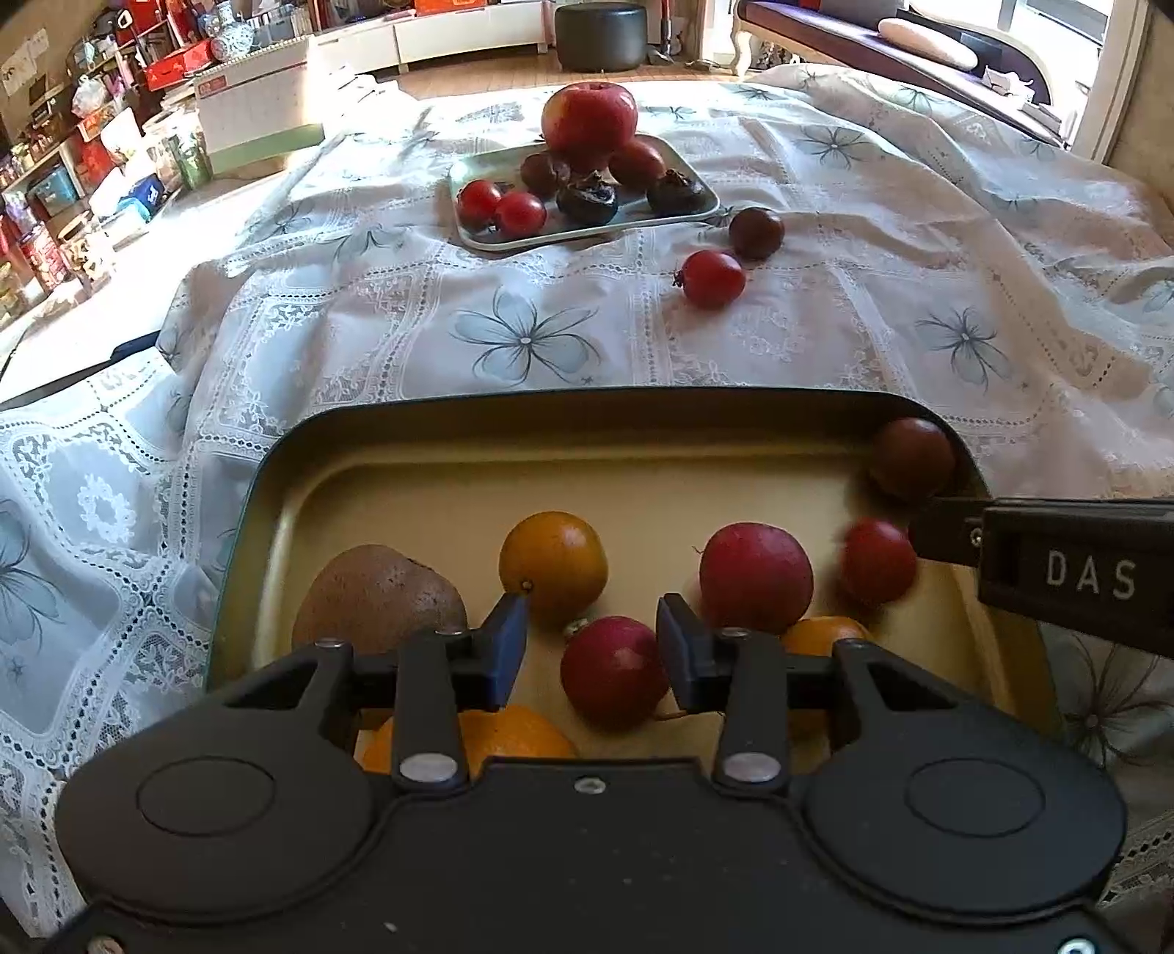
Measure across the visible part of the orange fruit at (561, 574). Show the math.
Real size ≈ 3.8 cm
Endpoints: (514, 526), (592, 605)
Apparent size = √((592 - 514)² + (605 - 526)²) = 111 px
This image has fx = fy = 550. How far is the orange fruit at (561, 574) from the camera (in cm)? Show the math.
Distance = focal length · real size / apparent size = 550 · 3.8 / 111 = 18.8 cm
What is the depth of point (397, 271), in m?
0.306
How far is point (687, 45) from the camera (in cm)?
195.7
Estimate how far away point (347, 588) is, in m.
0.159
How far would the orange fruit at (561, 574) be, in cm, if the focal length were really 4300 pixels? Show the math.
Distance = focal length · real size / apparent size = 4300 · 3.8 / 111 = 147.2 cm
